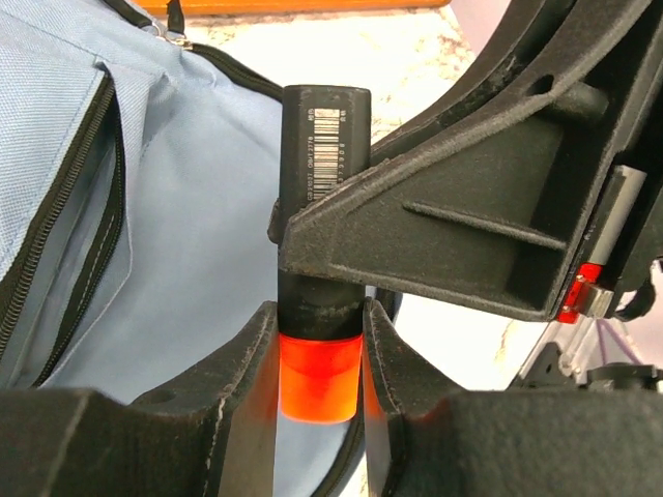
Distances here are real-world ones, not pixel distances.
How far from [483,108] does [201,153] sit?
0.173 m

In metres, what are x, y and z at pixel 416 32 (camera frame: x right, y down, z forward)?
(0.111, -0.278, 0.576)

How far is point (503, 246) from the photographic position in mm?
136

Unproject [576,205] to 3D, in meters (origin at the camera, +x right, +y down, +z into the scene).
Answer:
(0.068, -0.012, 0.123)

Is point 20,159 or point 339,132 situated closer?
point 339,132

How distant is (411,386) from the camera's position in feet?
0.253

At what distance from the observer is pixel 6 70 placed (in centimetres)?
16.5

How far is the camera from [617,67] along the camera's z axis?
11.7 cm

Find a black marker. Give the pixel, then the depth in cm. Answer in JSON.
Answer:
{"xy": [325, 155], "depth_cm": 12.2}

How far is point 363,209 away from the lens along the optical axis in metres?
0.123

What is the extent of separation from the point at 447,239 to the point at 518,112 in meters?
0.039

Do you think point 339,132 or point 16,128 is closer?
point 339,132

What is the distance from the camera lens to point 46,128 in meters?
0.169

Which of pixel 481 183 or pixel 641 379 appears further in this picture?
pixel 641 379

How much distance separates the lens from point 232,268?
0.894 feet

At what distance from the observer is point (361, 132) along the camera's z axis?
0.122 meters

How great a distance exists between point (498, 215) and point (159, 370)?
0.670 ft

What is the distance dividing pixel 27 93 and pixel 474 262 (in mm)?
170
